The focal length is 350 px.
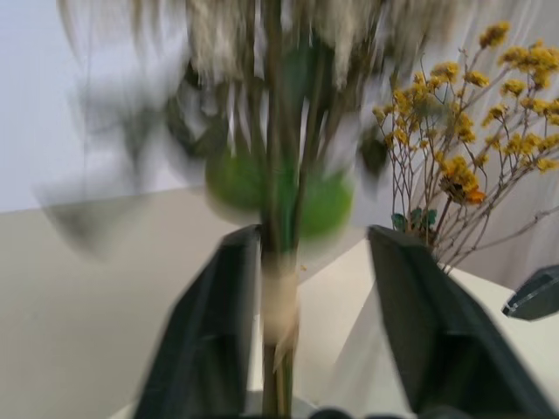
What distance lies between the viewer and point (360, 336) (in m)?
0.23

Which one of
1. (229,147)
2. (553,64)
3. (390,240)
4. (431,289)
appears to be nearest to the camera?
(431,289)

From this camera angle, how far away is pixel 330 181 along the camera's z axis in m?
0.11

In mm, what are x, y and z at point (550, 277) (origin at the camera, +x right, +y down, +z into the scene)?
(141, 35, 176)

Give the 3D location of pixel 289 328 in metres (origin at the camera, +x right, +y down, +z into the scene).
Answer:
(0.004, 0.041, 0.121)

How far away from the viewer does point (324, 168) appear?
0.365 feet

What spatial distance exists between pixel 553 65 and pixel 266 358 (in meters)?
0.18

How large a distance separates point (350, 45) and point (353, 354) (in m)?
0.20

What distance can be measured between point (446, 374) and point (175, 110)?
116 mm

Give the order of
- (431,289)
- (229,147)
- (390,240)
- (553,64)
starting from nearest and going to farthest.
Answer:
(431,289), (390,240), (229,147), (553,64)

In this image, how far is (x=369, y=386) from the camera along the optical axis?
0.23 meters

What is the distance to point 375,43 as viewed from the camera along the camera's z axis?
0.322 feet

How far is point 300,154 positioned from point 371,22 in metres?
0.04

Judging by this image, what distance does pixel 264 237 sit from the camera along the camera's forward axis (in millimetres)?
113

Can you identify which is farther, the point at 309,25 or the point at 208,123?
the point at 208,123

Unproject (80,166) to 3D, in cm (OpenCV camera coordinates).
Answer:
(-32.7, -7.4, 56.3)

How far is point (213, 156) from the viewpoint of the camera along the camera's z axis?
0.389 ft

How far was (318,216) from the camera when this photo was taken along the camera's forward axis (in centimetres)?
11.3

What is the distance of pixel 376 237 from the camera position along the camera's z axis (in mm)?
107

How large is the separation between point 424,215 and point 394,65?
0.14m

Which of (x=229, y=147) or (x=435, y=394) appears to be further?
(x=229, y=147)

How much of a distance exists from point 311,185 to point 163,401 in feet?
0.24
